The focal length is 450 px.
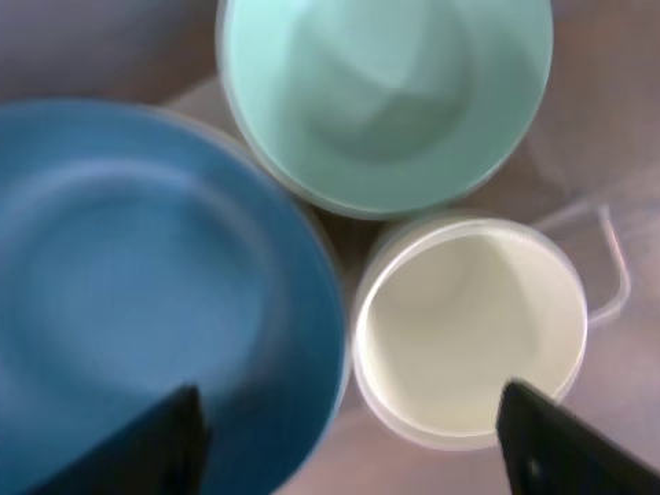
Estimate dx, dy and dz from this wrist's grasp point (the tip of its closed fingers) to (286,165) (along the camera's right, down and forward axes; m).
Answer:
(-0.023, -0.068, 0.091)

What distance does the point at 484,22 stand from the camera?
19.3cm

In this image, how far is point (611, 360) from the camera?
10.33 inches

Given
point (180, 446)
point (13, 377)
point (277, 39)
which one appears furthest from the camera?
point (13, 377)

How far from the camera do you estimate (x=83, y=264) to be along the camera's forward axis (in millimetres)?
233

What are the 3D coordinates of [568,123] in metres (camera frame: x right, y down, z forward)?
(0.128, -0.067, 0.231)

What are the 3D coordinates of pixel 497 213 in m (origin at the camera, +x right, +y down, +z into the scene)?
(0.094, -0.019, 0.245)

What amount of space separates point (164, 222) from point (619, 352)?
27.2cm

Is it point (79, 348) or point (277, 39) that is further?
point (79, 348)

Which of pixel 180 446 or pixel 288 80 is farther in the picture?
pixel 288 80

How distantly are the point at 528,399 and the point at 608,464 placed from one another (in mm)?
22

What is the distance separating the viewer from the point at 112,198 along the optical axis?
218mm

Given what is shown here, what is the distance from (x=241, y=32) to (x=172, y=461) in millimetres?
153

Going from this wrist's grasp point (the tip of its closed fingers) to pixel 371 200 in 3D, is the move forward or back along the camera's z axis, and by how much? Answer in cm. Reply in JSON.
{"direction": "forward", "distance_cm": 9.5}

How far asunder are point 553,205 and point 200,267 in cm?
19.5

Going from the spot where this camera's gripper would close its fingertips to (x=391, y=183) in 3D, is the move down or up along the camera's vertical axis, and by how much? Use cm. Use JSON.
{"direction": "up", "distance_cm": 6.3}

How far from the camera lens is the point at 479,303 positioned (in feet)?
0.721

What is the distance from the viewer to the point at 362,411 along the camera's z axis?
278 millimetres

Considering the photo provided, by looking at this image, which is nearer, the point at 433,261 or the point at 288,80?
the point at 288,80

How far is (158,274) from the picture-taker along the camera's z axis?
0.776ft

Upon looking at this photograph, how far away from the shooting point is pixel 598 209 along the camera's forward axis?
0.241 m

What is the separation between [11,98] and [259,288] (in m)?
0.163

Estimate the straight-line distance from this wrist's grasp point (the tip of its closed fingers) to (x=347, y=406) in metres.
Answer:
0.193

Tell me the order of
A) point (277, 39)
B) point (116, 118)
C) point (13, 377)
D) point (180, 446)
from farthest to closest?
point (13, 377), point (277, 39), point (116, 118), point (180, 446)

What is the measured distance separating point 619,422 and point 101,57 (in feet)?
1.213

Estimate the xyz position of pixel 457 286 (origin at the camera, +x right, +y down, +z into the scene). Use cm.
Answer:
(6.8, 2.1, 23.5)

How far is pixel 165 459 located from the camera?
0.077 m
